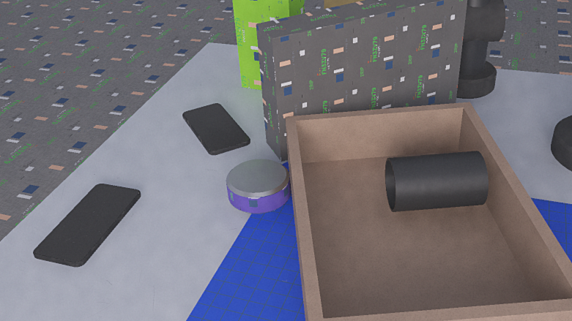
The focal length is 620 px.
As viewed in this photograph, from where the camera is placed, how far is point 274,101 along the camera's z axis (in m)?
0.858

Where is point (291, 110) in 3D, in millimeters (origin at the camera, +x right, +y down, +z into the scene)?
(8, -71, 865)

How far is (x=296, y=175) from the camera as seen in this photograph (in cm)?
74.4

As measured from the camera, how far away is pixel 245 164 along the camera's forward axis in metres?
0.841

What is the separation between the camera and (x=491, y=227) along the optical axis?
2.481 feet

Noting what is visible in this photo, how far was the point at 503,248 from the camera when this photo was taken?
72.4cm

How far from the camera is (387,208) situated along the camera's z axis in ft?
2.615

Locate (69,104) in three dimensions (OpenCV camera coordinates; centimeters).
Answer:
(-87.0, -22.7, 247.0)

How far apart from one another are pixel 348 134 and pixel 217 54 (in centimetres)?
46.1

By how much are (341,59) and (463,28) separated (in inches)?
7.95

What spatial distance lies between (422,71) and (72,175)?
0.543 m

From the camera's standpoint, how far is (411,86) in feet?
3.058

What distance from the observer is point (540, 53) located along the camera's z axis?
260.7cm

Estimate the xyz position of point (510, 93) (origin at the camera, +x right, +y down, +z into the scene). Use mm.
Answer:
(376, -111, 1033)

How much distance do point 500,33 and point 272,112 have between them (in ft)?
1.286

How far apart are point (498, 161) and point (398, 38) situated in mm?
238

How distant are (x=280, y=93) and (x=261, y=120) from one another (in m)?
0.170

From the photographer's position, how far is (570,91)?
1029 mm
